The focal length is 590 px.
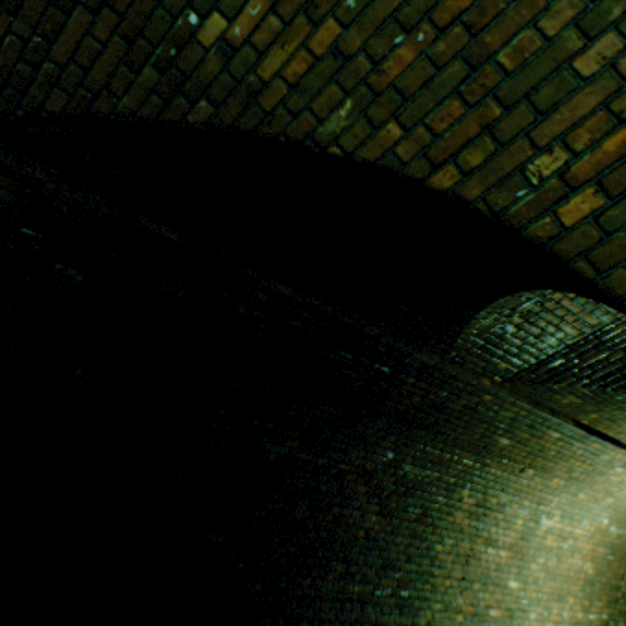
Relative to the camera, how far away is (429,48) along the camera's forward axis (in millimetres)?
2212

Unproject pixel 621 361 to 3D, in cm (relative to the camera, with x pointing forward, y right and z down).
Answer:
(564, 269, 40)

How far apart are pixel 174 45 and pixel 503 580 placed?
8.13 m

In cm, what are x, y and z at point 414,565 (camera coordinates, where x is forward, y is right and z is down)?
(717, 112, 291)

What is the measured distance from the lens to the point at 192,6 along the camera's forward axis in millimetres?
2368

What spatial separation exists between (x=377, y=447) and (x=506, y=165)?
4508 mm

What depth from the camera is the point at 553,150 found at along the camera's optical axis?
210 centimetres

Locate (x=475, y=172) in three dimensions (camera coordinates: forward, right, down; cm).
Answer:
(223, 58, -52)

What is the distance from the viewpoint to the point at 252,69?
2.45 m

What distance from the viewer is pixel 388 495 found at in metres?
6.69

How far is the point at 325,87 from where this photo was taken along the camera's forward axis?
2.40 metres

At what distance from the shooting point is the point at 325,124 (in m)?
2.45

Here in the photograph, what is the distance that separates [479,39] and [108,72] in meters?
1.59

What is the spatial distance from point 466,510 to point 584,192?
627 cm

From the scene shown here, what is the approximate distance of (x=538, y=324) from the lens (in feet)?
17.0

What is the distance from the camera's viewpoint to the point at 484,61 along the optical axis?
7.05 ft
